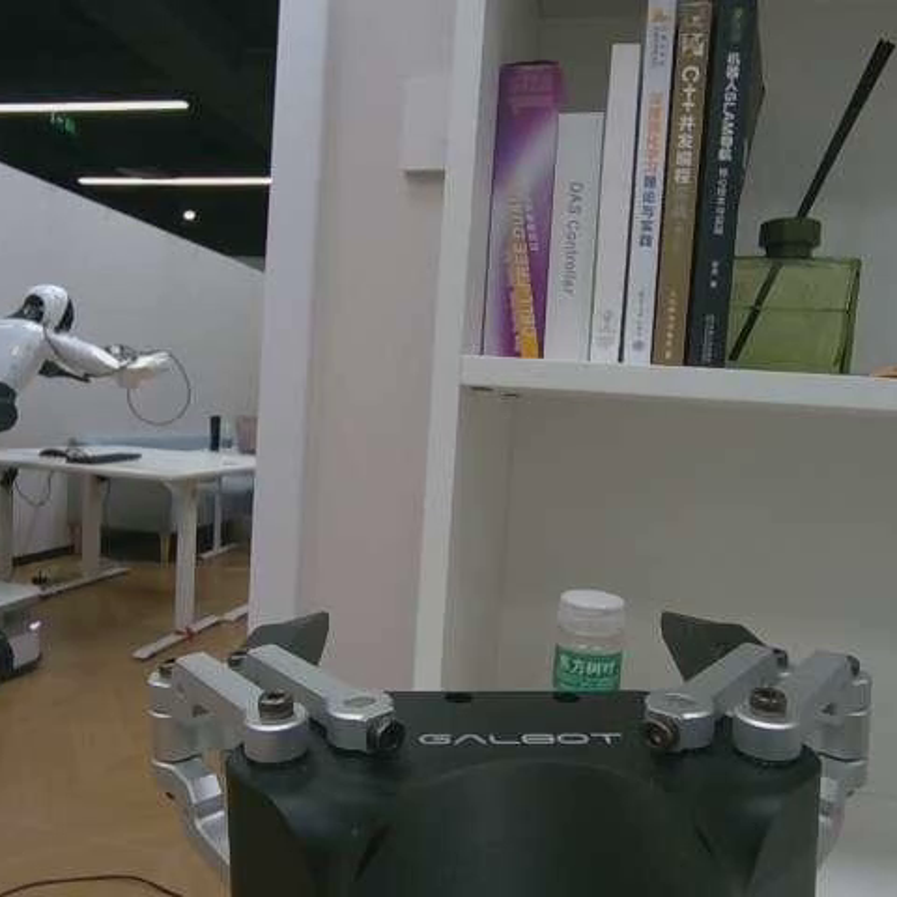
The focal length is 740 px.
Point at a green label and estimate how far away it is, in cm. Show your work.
Pixel: (585, 669)
Endpoints: (554, 668), (621, 668)
Size in pixels = 621 - 554 = 67 px
Real size ≈ 4.0 cm
Distance from the camera = focal length × real size / size in pixels = 740 × 4.0 / 67 = 44.2 cm
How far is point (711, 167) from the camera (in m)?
0.466
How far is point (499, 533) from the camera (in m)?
0.657
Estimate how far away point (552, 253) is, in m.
0.499
